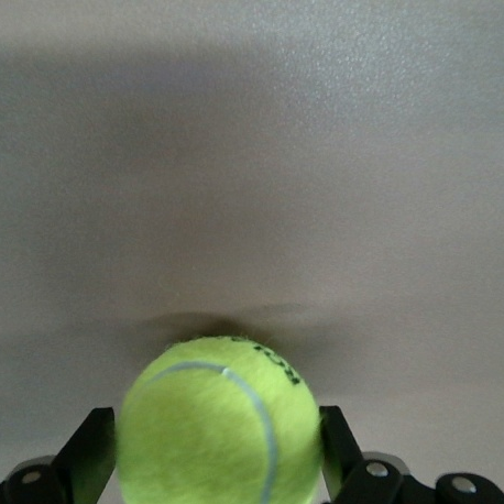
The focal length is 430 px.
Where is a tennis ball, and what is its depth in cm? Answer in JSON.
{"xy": [218, 420], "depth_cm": 11.5}
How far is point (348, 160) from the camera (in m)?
0.138
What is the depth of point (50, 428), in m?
0.174
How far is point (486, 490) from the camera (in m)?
0.098
